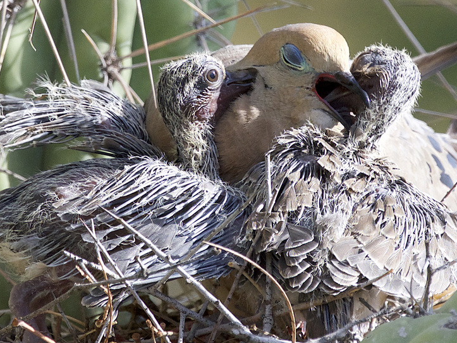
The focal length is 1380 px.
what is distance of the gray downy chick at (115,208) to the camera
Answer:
Close to 38.8 cm.
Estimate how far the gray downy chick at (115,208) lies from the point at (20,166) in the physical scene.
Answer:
They're about 7.6 cm apart.
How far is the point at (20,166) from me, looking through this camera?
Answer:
Maybe 45.2 cm.
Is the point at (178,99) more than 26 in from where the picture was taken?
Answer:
no
